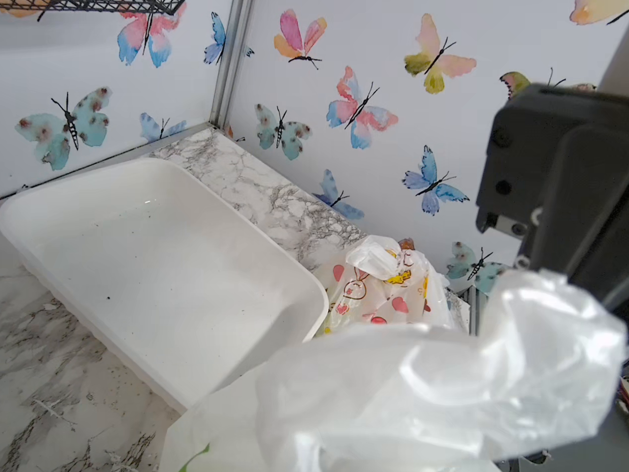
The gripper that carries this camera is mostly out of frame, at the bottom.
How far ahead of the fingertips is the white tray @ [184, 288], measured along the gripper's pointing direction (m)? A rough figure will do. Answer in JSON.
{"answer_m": 0.35}

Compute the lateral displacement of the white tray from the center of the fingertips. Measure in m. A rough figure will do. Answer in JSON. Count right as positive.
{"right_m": -0.17}

